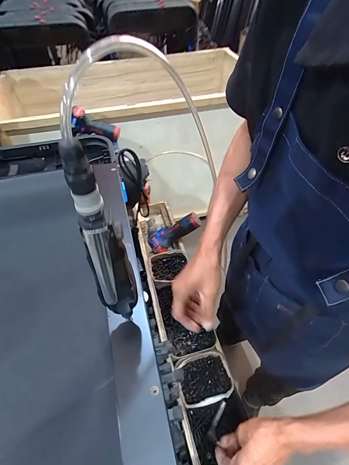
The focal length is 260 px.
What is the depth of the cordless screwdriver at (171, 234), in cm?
93.4
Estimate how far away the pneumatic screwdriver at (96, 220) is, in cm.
27.5
